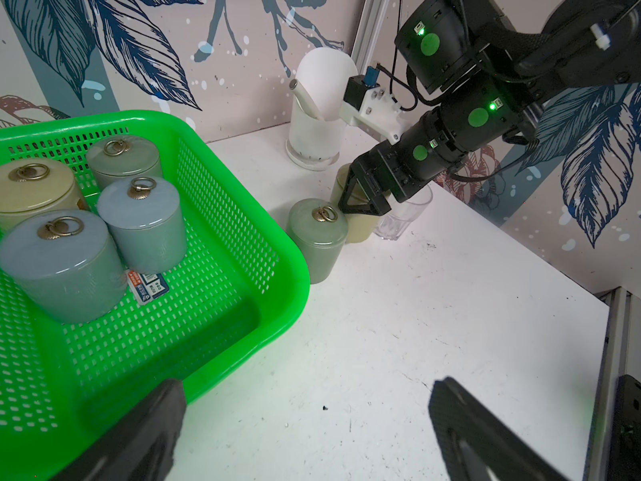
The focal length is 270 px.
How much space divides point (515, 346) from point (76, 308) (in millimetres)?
551

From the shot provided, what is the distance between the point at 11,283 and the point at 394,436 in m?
0.425

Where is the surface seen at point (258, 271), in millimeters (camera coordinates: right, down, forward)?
(-78, 35, 331)

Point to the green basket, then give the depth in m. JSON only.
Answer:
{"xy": [291, 266], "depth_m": 0.278}

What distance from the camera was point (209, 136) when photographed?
56.6cm

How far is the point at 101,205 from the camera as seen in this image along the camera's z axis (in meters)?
0.272

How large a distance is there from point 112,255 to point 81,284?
3.7 cm

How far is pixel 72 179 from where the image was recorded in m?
0.284

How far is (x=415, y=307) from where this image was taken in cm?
40.6

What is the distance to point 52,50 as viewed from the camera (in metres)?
0.342

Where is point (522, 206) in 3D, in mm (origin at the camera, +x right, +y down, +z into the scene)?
(442, -71, 613)

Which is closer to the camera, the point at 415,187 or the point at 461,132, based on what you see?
the point at 461,132

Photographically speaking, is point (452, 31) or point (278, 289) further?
point (278, 289)

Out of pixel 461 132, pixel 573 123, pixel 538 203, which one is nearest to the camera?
pixel 461 132

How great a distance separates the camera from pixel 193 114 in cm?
52.6

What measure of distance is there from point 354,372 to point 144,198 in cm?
30.0

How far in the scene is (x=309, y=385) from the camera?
0.302 metres

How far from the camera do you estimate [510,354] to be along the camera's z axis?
1.299 feet
